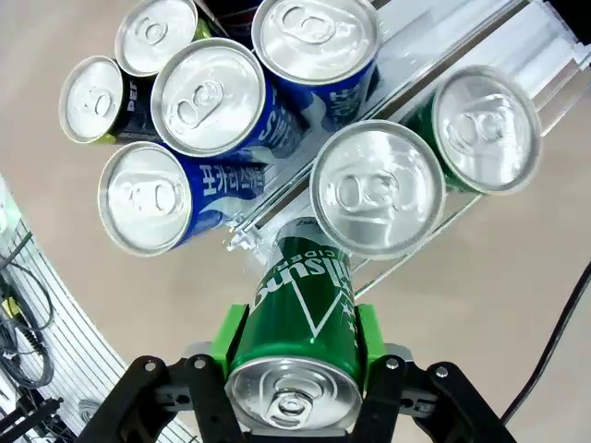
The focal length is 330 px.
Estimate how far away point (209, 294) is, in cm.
29.9
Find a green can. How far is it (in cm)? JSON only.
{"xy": [294, 378], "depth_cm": 9.3}
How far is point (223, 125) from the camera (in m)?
0.126
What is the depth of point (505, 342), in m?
0.260
